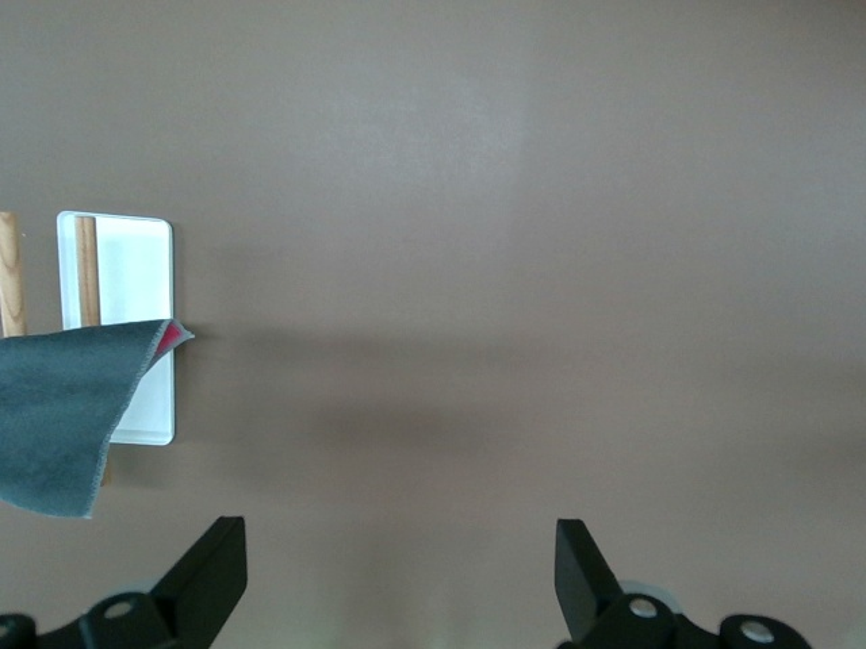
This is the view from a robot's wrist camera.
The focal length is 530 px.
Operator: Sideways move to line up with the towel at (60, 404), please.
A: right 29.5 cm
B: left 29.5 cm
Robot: B
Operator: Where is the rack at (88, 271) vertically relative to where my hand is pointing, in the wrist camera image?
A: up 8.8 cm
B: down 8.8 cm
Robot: A
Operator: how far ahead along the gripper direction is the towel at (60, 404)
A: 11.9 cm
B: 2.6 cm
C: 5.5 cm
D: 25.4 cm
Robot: D
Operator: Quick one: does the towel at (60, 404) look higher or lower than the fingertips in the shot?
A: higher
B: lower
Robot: A
